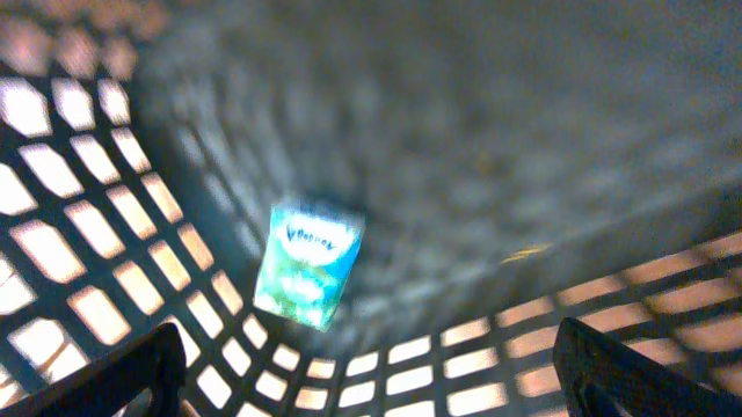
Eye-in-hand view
I want to know how far the basket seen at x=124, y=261 is from the camera. Tell me briefly. The camera is 19.2 cm from the basket.
Determine the axial distance between the fingertips and the tissue pack. Tell me briefly. I'd say 11.6 cm.
Could you work out how far sideways the hand must move to line up with the basket? Tell me briefly. For the basket: 12.7 cm to the left.
pointing line of jaws within 4 cm of the tissue pack
Answer yes or no. no
